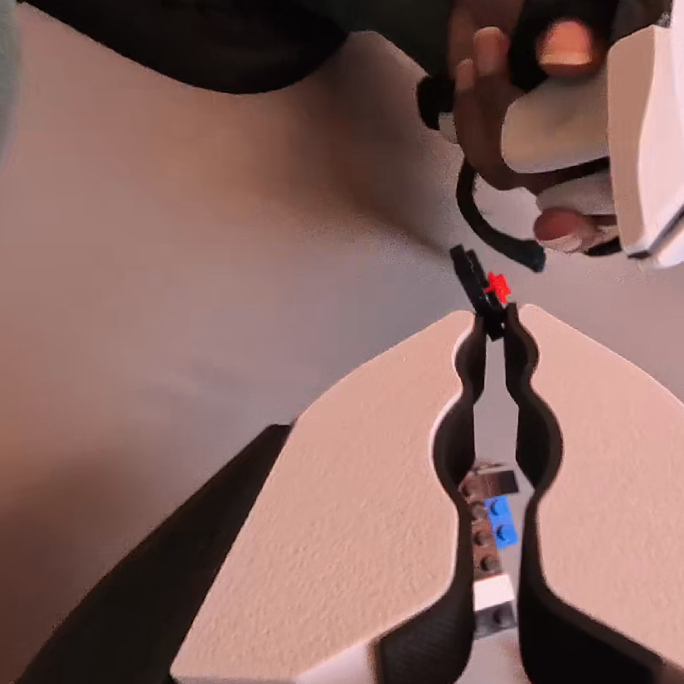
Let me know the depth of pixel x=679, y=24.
Approx. 155 mm
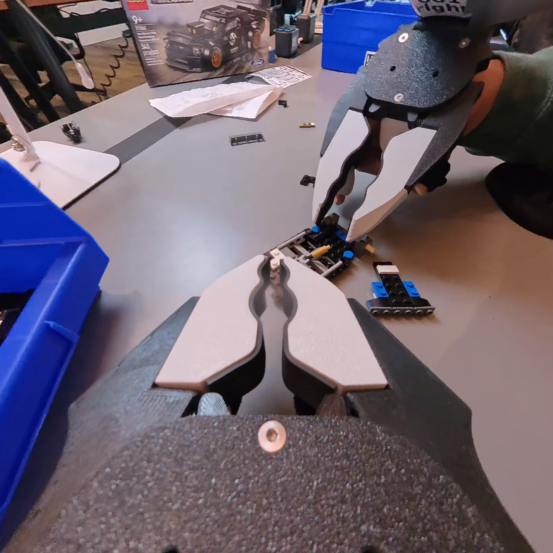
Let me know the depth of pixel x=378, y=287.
Approx. 184 mm
